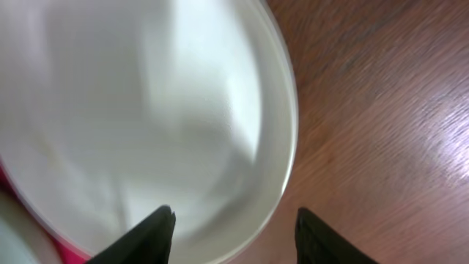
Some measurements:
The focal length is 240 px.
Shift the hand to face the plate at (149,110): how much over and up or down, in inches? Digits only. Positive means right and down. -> (-2, -1)
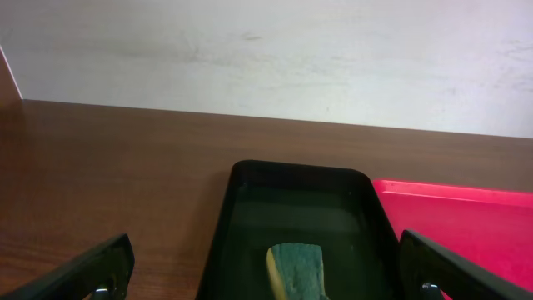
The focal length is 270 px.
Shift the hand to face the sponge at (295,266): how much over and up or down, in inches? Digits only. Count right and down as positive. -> (+1, +5)
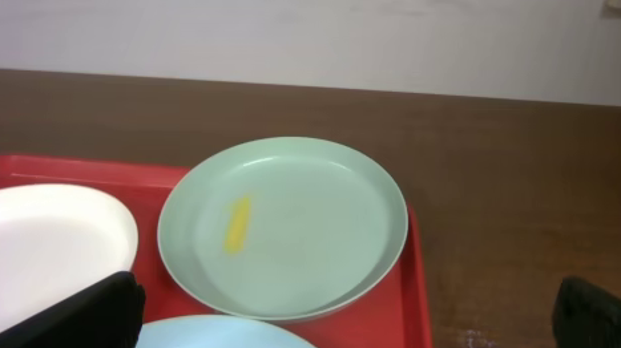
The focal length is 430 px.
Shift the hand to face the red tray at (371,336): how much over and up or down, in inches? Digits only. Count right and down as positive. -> (+1, +6)
